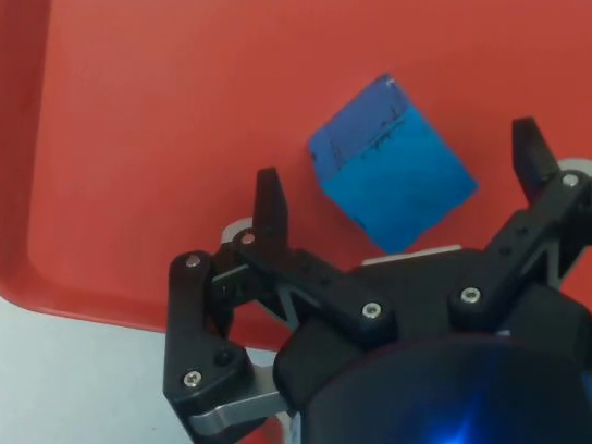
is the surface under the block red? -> Yes, it's red.
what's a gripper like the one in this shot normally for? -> It's used to grasp and hold objects so a robot can move them.
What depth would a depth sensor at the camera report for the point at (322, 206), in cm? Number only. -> 32.9
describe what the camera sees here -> A black two-fingered gripper is over a red tray with a blue block in it, and a pale surface shows at the lower left.
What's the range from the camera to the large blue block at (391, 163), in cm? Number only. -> 26.7
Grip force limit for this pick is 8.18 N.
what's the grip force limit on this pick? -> 8.18 N
